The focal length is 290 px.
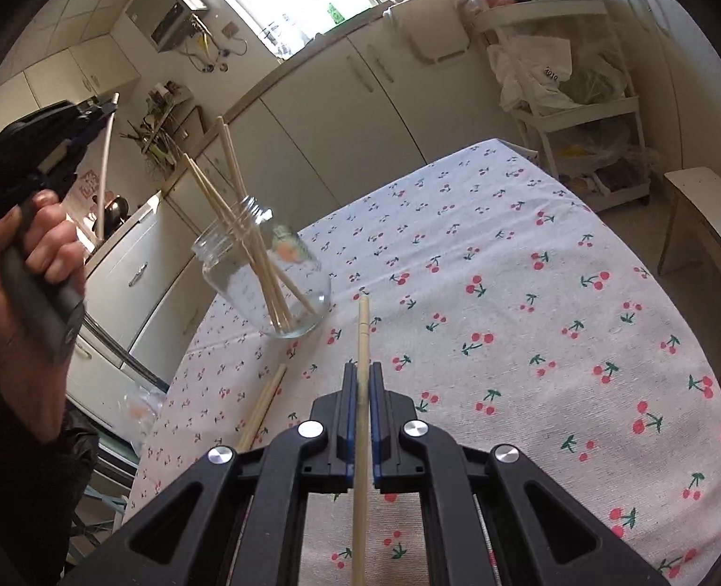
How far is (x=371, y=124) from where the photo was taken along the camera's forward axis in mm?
839

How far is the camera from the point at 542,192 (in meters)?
0.20

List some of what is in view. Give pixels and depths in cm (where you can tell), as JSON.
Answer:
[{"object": "clear glass jar", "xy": [262, 279]}, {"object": "cherry-print tablecloth", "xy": [526, 326], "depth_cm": 13.7}, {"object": "single chopstick", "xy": [362, 335]}]

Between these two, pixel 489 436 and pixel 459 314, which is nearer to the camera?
pixel 489 436

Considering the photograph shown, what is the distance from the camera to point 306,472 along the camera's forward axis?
6.7 cm

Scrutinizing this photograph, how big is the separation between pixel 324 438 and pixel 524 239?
0.592ft

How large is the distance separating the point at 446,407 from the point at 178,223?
151.2 cm

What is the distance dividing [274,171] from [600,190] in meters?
1.12

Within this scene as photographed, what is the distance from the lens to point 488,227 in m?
0.21

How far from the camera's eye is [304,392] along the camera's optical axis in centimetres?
20.0

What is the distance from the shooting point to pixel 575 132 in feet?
1.75

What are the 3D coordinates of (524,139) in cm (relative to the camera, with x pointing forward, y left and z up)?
(68.8, -49.4, 46.9)

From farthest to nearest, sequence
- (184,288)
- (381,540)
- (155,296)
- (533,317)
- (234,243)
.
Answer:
(184,288) > (155,296) > (234,243) > (533,317) > (381,540)

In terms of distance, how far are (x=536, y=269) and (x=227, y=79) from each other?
69.89 inches

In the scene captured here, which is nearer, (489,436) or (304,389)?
(489,436)

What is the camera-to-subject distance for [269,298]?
231mm

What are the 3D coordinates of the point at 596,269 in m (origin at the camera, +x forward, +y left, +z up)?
(0.126, -0.136, 0.015)

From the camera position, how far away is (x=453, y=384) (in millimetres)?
142
